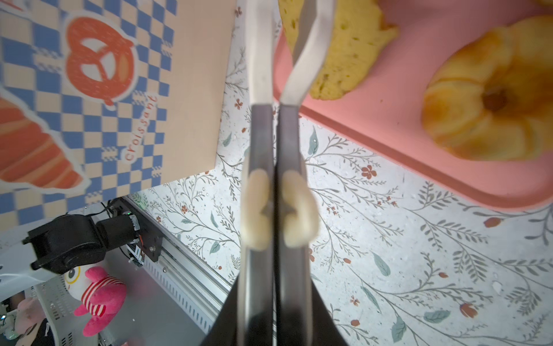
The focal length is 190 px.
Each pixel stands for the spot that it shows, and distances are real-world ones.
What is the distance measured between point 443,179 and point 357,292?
0.15 meters

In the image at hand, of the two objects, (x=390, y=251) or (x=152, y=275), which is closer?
(x=390, y=251)

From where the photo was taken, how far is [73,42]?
4.98 inches

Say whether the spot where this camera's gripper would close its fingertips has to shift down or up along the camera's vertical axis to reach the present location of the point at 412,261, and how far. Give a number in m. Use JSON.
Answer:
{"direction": "down", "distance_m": 0.038}

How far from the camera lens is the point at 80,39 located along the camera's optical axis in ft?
0.43

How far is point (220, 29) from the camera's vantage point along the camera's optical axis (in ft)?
0.78

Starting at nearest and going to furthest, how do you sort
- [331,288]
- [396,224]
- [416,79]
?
[416,79]
[396,224]
[331,288]

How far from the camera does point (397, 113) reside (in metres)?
0.19

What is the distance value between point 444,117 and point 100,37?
254 mm

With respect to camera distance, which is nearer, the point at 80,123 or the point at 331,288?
the point at 80,123

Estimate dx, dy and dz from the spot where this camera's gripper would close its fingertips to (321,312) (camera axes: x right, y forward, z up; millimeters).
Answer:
(17, -30, 6)

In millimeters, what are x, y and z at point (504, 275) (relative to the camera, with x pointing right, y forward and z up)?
(193, 162, -85)

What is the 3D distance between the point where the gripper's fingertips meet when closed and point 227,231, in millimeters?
237

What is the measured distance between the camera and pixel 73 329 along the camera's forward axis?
55.5cm

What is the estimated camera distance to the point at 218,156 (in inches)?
12.09

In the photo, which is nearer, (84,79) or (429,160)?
(84,79)

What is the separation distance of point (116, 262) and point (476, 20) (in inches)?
30.83

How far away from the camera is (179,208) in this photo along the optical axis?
0.37 metres

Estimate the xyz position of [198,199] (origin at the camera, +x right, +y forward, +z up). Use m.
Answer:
(-0.136, 0.343, -0.053)

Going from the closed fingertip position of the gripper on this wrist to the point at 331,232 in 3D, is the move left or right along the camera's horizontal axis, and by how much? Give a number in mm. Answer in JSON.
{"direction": "right", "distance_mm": 69}

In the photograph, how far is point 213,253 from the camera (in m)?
0.34

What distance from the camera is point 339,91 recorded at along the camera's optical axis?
0.18 metres

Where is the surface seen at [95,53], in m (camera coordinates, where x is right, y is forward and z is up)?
(-0.130, 0.139, 0.078)

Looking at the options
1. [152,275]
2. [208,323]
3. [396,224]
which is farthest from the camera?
[152,275]

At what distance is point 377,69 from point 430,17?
0.05m

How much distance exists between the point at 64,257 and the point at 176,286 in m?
0.19

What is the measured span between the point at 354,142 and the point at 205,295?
1.177 feet
